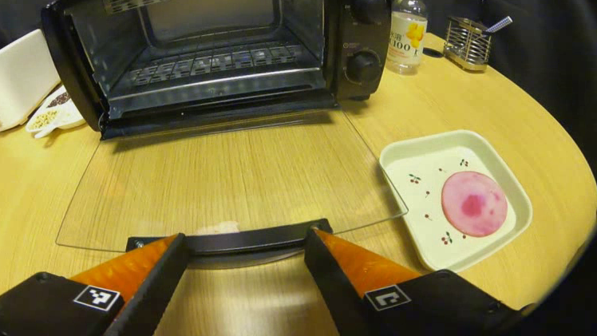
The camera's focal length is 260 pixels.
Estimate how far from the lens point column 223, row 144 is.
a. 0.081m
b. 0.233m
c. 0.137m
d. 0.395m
b
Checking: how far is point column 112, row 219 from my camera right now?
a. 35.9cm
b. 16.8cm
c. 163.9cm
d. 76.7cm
b
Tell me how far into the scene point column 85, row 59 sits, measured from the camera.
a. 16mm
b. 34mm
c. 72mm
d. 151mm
d
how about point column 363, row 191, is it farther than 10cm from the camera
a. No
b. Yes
b
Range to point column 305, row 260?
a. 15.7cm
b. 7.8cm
a
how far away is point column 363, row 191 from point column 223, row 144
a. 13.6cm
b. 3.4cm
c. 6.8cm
a
